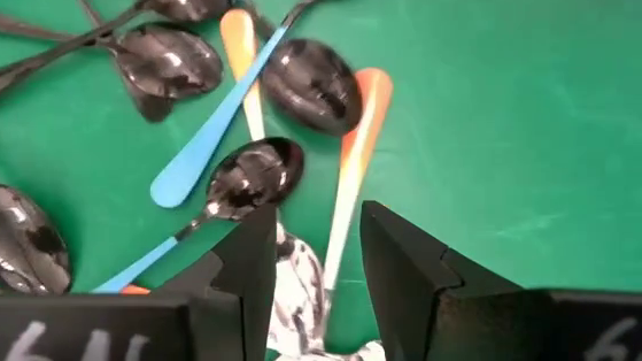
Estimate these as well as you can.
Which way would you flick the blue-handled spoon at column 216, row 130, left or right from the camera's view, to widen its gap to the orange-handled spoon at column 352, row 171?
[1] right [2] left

[2]

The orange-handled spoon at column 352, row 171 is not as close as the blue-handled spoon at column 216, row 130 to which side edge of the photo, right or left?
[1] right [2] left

[2]

